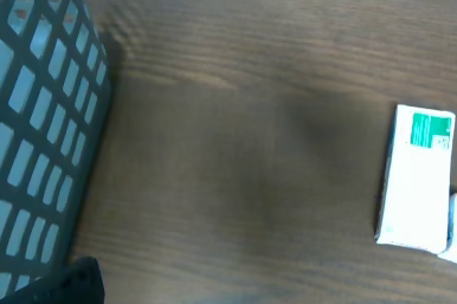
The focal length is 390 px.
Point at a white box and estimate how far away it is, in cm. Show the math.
Pixel: (412, 226)
Opposite edges: (386, 174), (449, 183)
Span in the image = sqrt((449 - 386)^2 + (183 - 174)^2) = 64 px
True span: about 5.1 cm
Distance = focal length * true span / span in the image = 390 * 5.1 / 64 = 31.1 cm
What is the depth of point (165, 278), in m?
0.31
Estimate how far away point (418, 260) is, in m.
0.32
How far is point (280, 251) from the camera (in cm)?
31.7
